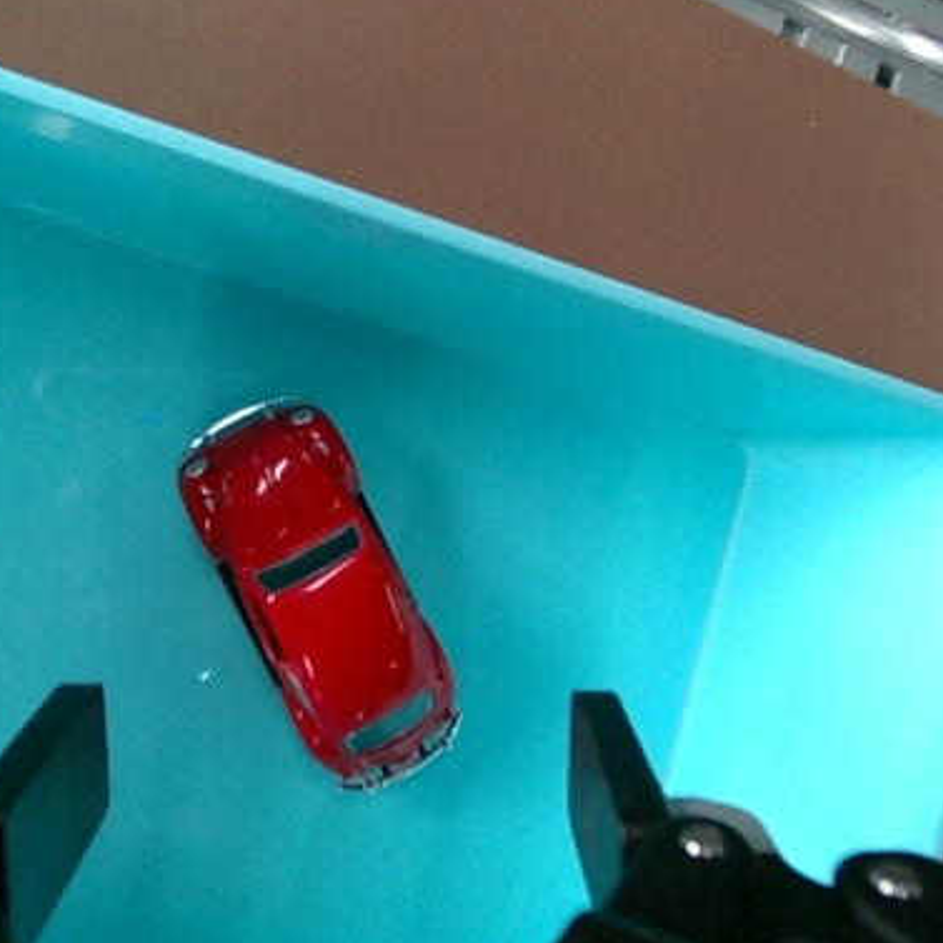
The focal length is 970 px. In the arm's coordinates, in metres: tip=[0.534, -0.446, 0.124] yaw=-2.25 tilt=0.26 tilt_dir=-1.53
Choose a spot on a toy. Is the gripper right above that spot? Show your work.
Toy: at (321, 599)
Where the gripper would land: (297, 624)
Offset right in the image ≈ 0.006 m
Offset up in the image ≈ 0.006 m
Image right, in the arm's axes = (cos(yaw), sin(yaw)) = (cos(-2.25), sin(-2.25)) = (-0.628, -0.778)
Image up, in the arm's axes = (-sin(yaw), cos(yaw)) = (0.778, -0.628)
Move = offset right × image right + offset up × image up = 0.006 × (-0.628, -0.778) + 0.006 × (0.778, -0.628) = (0.001, -0.008) m
New position = tip + move = (0.534, -0.446) + (0.001, -0.008) = (0.535, -0.454) m
Distance to move = √(0.001² + (-0.008)²) = 0.008 m
Lined up (within 0.02 m)? 0.008 < 0.02, so yes
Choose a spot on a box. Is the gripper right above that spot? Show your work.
Box: at (854, 594)
Where the gripper would land: (297, 624)
Offset right in the image ≈ 0.147 m
Offset up in the image ≈ 0.004 m
Image right, in the arm's axes = (cos(yaw), sin(yaw)) = (cos(-2.25), sin(-2.25)) = (-0.628, -0.778)
Image up, in the arm's axes = (-sin(yaw), cos(yaw)) = (0.778, -0.628)
Move = offset right × image right + offset up × image up = 0.147 × (-0.628, -0.778) + 0.004 × (0.778, -0.628) = (-0.089, -0.117) m
New position = tip + move = (0.534, -0.446) + (-0.089, -0.117) = (0.445, -0.563) m
Distance to move = √((-0.089)² + (-0.117)²) = 0.147 m
Lined up (within 0.02 m)? 0.147 ≥ 0.02, so no
